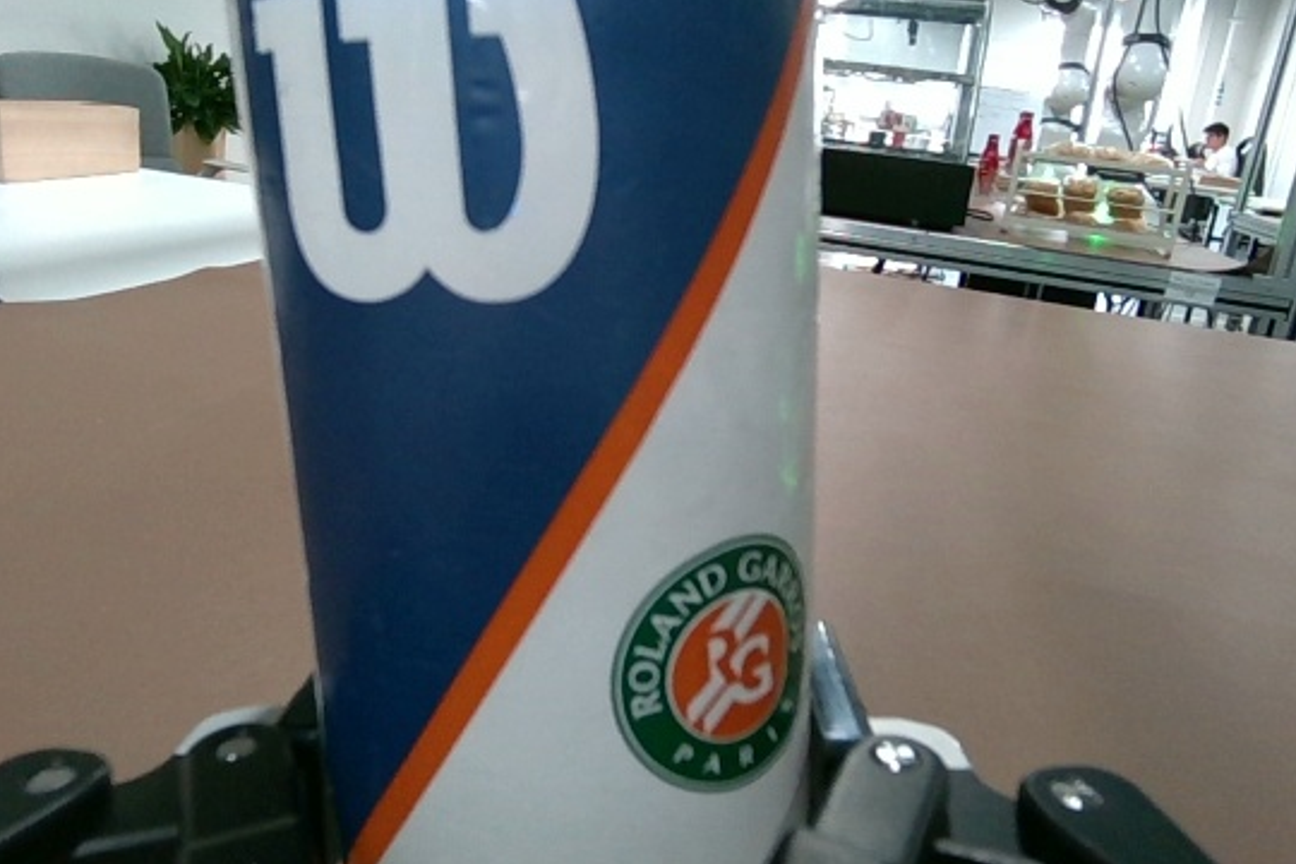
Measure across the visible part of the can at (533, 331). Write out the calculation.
Real size ~ 5.6 cm
Edge pixels: (279, 334), (817, 328)
Size in pixels = sqrt((817 - 279)**2 + (334 - 328)**2) = 538 px
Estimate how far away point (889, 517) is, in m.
0.460
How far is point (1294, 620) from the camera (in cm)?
40.0
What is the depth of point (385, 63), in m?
0.080
